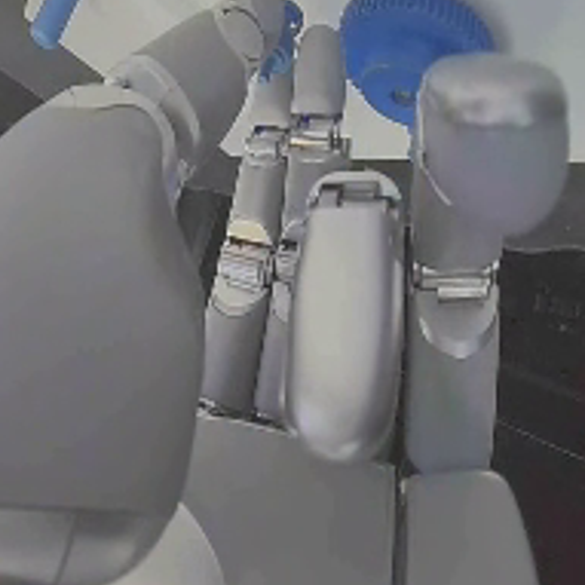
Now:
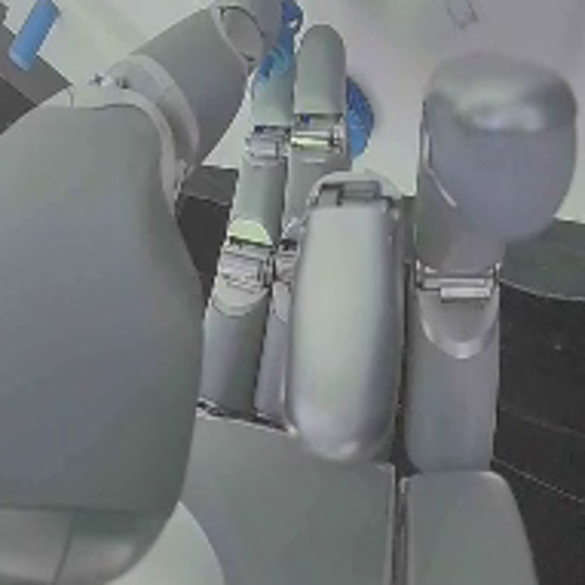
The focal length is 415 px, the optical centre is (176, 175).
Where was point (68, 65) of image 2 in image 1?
[101, 52]
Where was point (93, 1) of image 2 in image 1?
out of view
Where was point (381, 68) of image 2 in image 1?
out of view
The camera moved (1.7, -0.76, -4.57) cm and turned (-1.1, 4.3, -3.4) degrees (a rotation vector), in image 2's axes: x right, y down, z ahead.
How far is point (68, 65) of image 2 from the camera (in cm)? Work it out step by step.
In image 1: (101, 52)
Lens distortion: too large to triangulate
Depth ≈ 32.5 cm
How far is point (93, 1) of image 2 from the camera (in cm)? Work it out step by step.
In image 1: out of view, so can't triangulate
Depth ≈ 21.9 cm
